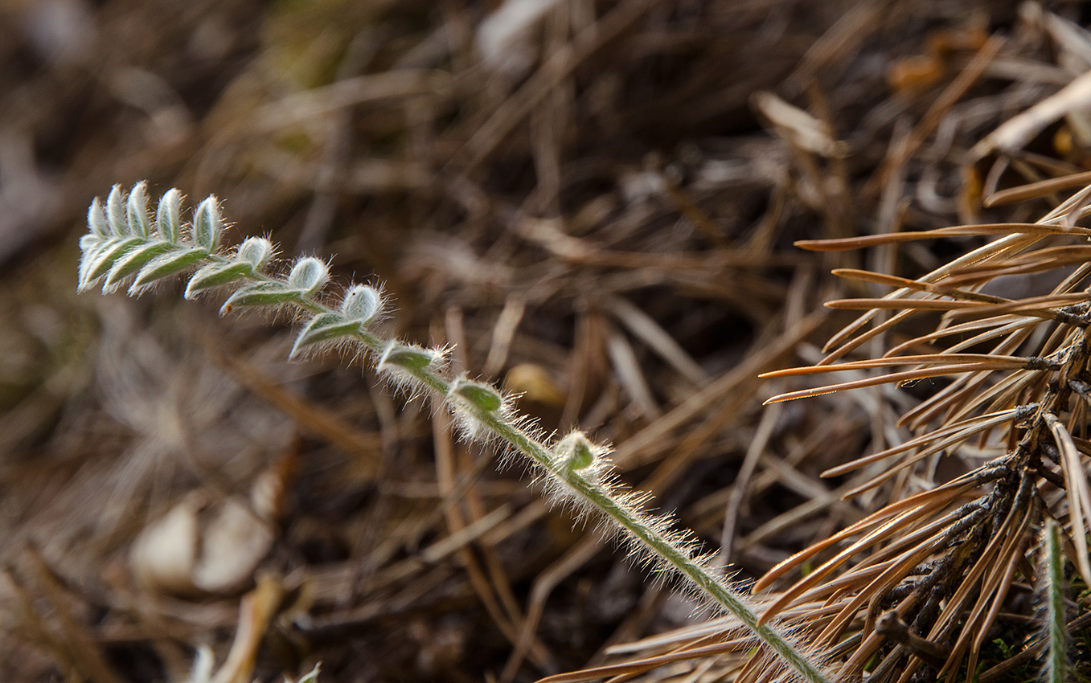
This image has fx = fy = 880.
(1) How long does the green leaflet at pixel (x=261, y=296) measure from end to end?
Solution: 1.1 centimeters
